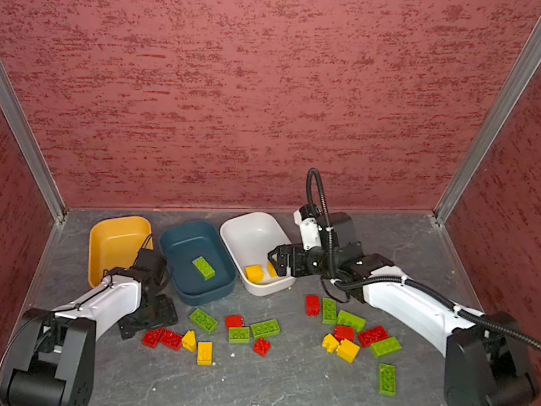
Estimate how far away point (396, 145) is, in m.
1.093
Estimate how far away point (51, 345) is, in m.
0.534
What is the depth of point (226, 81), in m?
0.942
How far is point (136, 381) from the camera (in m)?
0.898
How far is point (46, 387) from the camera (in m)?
0.481
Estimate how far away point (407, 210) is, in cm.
125.7
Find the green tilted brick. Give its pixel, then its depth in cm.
(199, 316), 98.5 cm
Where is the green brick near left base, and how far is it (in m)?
(207, 272), 1.073 m
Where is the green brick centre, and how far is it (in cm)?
(270, 328), 96.5 cm
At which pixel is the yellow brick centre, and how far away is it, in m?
(254, 273), 1.056 m
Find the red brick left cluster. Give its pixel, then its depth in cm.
(171, 341), 94.6 cm
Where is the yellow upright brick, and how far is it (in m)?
(205, 350), 0.940 m
